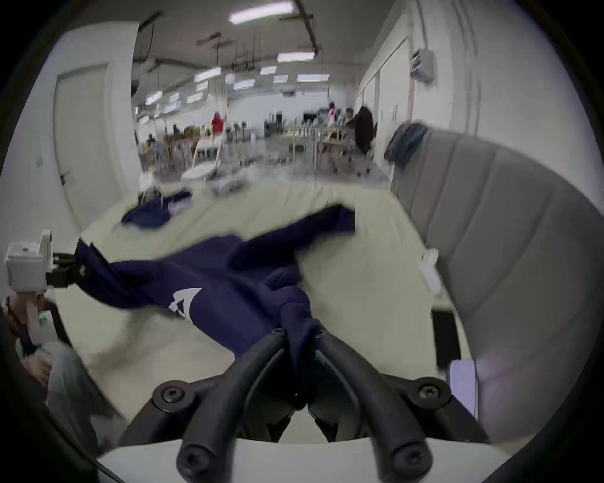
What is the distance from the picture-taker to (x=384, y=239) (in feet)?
1.701

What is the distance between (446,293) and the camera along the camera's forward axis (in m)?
0.343

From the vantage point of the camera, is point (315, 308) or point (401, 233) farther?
point (401, 233)

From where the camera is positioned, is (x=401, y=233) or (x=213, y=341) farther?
(x=401, y=233)

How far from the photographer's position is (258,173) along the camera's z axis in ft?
8.994

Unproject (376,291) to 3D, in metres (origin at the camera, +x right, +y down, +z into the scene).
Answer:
(0.165, 0.108, 0.366)

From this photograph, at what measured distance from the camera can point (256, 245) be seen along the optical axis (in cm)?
40.1

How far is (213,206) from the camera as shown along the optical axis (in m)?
0.700

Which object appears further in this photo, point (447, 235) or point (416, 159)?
point (416, 159)

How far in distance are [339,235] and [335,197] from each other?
0.298 metres

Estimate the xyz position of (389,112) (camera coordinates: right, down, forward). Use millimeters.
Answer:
(1437, -2141, 2201)

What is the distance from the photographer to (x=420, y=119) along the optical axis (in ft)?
4.402

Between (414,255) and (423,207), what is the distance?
17.4 centimetres

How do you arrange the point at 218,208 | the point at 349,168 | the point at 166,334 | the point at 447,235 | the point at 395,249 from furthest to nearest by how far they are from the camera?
1. the point at 349,168
2. the point at 218,208
3. the point at 395,249
4. the point at 447,235
5. the point at 166,334

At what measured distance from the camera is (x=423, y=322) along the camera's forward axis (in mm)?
292

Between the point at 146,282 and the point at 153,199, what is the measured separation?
610 millimetres

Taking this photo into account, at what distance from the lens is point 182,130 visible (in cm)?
371.4

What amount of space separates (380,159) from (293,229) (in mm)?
3274

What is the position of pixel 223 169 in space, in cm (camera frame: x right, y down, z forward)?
(-158.4, -147.8, 321.3)

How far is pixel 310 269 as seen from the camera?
1.378 ft

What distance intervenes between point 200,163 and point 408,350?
232.4cm

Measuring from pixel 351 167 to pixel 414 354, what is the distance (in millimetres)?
3374

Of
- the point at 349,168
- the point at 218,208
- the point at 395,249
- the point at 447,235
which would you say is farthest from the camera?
the point at 349,168
